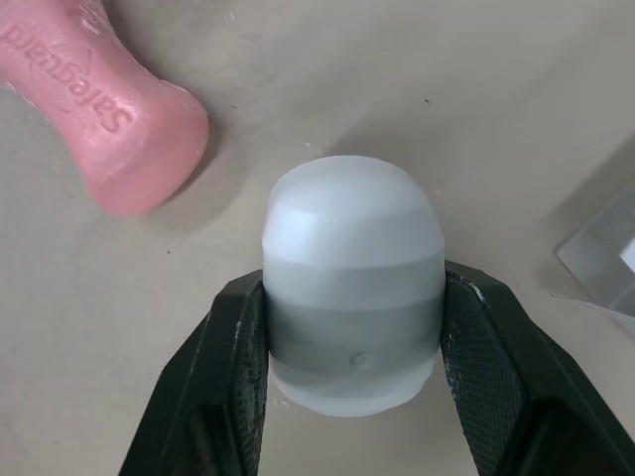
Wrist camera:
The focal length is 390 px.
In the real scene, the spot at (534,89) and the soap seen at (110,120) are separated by 120 mm, point to point.
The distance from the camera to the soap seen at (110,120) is 106 mm.
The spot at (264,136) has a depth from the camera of 124 mm.
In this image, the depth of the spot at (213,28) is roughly 127 mm.
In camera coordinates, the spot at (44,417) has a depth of 136 mm.
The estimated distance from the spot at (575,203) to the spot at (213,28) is 124 mm.
